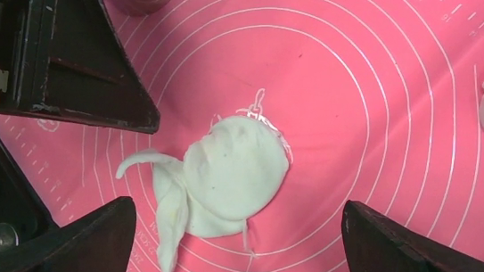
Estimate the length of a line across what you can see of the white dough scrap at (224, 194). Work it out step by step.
Real size: about 9.5 cm
Opposite edges: (157, 223), (288, 167)
Size in pixels = sqrt((288 - 157)^2 + (223 - 167)^2) = 142 px
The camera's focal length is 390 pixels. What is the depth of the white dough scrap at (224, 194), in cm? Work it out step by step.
Distance from the camera = focal length * real size / size in pixels = 390 * 9.5 / 142 = 26.1 cm
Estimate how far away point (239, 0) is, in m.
0.25
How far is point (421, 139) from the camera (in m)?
0.21
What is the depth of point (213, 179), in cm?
24.5
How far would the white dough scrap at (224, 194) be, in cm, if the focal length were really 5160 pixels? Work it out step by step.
Distance from the camera = focal length * real size / size in pixels = 5160 * 9.5 / 142 = 345.2 cm
